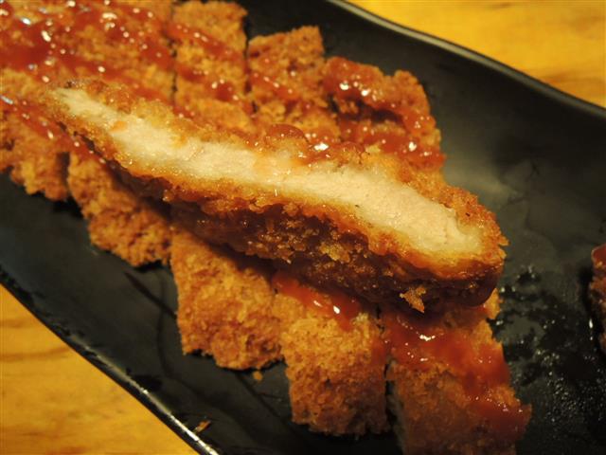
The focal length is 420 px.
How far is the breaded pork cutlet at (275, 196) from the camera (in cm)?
12.9
